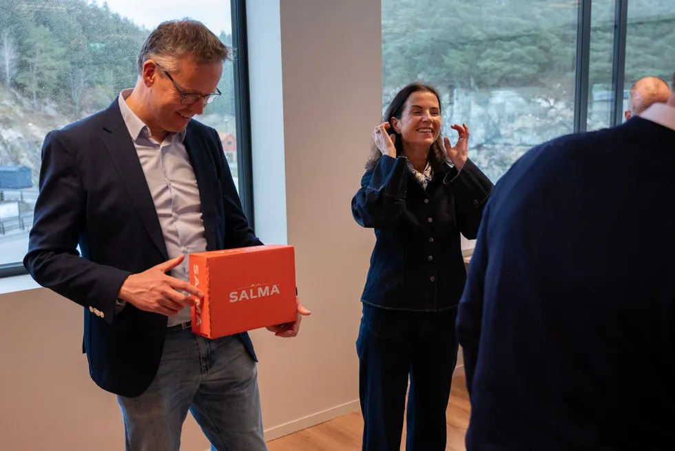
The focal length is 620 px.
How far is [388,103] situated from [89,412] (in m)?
2.23

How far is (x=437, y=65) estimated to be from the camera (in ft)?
12.7

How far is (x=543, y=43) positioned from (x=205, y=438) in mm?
3441

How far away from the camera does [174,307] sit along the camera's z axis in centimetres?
138

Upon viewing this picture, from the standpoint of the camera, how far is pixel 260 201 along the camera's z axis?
305 cm

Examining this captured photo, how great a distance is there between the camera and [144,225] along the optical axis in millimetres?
1473

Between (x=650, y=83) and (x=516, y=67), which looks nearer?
(x=650, y=83)

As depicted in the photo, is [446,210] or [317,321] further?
[317,321]

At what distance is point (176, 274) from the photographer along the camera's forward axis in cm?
154

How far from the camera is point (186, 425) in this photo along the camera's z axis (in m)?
2.72

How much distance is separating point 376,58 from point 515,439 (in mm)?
2572

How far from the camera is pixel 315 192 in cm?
299

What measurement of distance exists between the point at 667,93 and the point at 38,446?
306cm

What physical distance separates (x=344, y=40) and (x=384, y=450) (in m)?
1.87

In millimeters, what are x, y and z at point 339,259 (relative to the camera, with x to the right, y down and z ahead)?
(9, 170, 3113)

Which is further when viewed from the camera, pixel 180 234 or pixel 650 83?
pixel 650 83

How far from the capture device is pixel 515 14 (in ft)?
13.9

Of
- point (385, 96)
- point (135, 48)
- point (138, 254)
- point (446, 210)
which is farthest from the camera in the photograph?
point (385, 96)

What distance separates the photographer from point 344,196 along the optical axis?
10.1 feet

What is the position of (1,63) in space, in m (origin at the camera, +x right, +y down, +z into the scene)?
(-1.31, -0.63, 2.42)

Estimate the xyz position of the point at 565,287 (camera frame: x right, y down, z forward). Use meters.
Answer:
(0.28, 0.08, 0.78)

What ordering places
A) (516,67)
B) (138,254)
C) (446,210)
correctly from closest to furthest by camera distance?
(138,254) < (446,210) < (516,67)

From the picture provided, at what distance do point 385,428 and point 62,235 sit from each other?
50.6 inches
